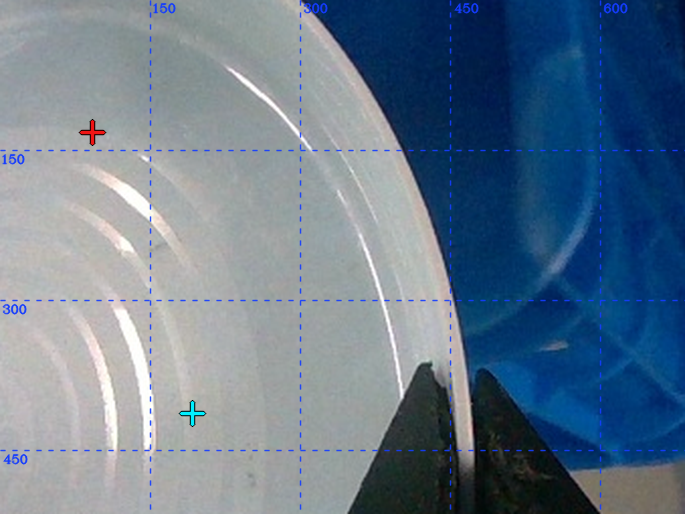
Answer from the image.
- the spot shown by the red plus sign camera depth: 0.140 metres
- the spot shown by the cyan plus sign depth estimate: 0.124 metres
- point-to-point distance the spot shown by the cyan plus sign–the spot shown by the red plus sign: 0.052 metres
